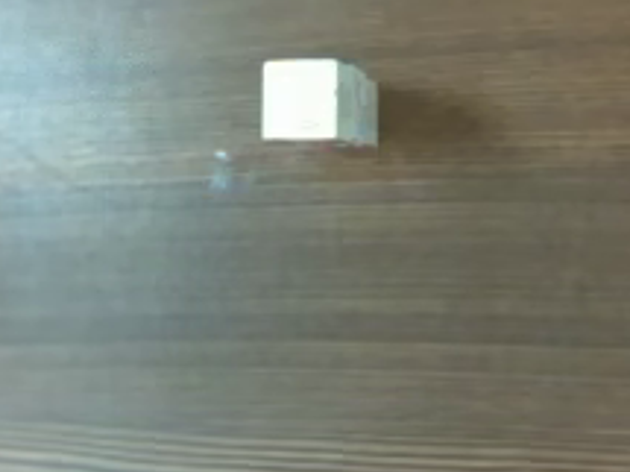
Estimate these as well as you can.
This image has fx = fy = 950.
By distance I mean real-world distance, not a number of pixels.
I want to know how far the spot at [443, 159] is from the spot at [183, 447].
I'd say 0.189 m.
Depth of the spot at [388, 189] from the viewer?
Roughly 0.445 m.
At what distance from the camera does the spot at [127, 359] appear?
Approximately 0.479 m.
